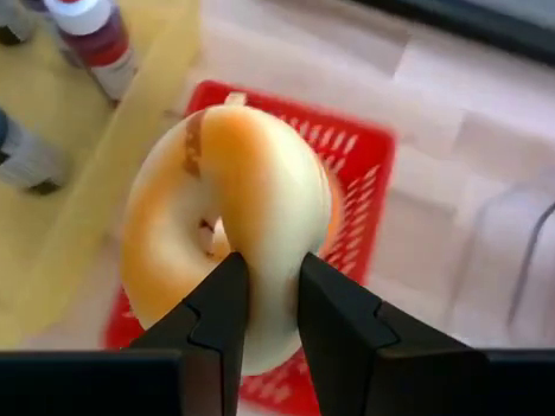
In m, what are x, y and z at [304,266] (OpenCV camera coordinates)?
(0.006, 0.014, 0.096)

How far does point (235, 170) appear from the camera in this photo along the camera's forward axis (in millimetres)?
107

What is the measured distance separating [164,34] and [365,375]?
20.4 cm

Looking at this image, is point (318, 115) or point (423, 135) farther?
point (423, 135)

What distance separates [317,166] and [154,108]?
16.3 cm

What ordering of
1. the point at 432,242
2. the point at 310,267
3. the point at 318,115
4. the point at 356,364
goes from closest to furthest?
the point at 356,364 → the point at 310,267 → the point at 318,115 → the point at 432,242

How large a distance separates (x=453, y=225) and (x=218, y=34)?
0.694 ft

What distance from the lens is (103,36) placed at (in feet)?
0.615

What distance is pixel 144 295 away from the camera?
0.113 meters

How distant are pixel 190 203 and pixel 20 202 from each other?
7.46 inches

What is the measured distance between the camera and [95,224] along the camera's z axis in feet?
0.738

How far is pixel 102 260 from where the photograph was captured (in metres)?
0.239

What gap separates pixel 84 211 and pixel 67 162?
6.7 cm

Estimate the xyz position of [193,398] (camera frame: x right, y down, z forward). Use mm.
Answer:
(-9, 20, 40)

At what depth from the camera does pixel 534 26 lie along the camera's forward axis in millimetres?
282

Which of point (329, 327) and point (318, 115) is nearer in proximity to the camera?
point (329, 327)

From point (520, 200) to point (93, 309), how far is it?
285mm

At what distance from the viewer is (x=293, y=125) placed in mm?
228

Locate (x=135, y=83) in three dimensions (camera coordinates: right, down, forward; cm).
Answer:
(-7.5, -6.6, 19.7)

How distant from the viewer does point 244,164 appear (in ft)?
0.347

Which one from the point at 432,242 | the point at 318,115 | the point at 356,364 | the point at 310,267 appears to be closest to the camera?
the point at 356,364

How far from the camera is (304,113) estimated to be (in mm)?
221

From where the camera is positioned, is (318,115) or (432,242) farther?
(432,242)
